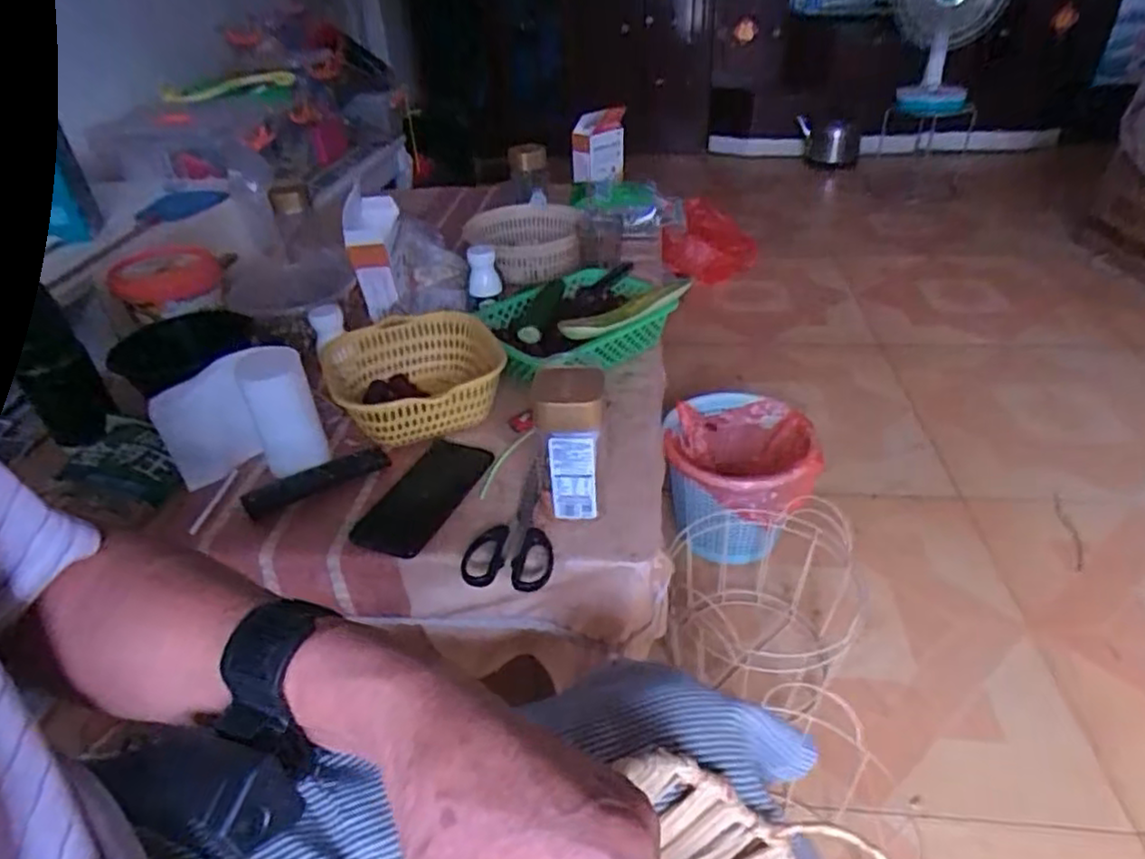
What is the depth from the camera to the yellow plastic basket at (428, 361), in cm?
81.2
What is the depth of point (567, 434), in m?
0.600
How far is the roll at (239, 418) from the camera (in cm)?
71.3
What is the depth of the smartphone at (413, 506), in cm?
69.6
